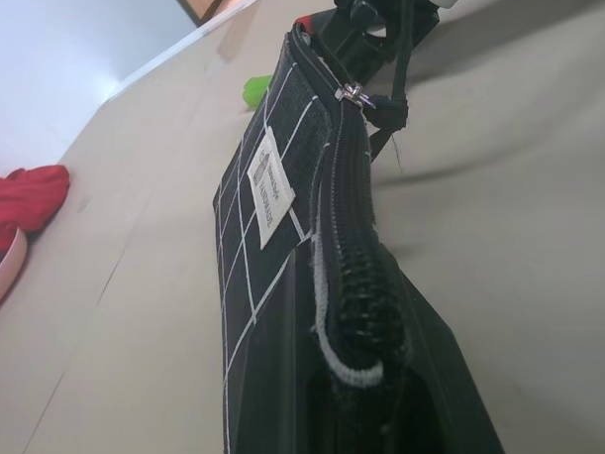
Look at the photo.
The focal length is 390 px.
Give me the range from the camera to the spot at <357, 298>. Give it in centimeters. Roughly 6.3 cm
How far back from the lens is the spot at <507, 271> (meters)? Roughly 0.133 m
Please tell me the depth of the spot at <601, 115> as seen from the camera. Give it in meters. Roughly 0.151 m
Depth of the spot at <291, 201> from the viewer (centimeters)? Roughly 12.5 cm
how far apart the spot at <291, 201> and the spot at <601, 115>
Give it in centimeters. Roughly 12.6 cm
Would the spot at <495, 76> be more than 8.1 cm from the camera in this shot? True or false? True
